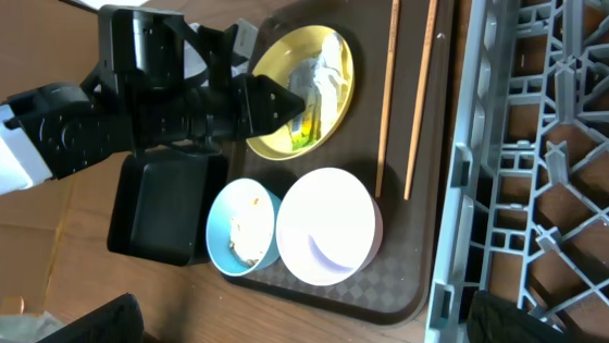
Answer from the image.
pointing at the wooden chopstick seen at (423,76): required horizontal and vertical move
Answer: Right 13 cm, then up 3 cm
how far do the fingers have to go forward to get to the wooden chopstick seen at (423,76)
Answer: 31 cm
